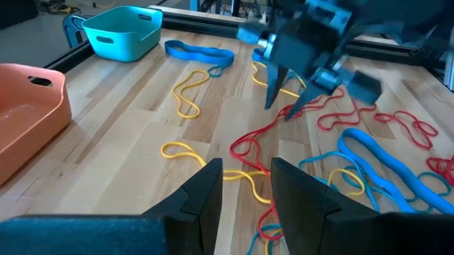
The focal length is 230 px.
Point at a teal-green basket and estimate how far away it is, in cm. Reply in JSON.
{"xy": [112, 41], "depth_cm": 39.9}
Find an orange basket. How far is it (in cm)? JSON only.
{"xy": [35, 108], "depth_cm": 30.4}
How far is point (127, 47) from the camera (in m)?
0.408
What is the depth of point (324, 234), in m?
0.060
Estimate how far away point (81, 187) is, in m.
0.233
